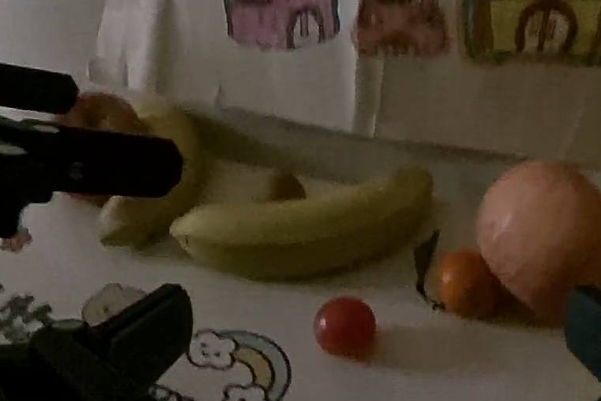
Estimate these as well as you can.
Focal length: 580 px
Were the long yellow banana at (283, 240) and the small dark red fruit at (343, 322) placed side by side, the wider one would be the long yellow banana.
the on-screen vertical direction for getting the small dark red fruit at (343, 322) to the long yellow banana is up
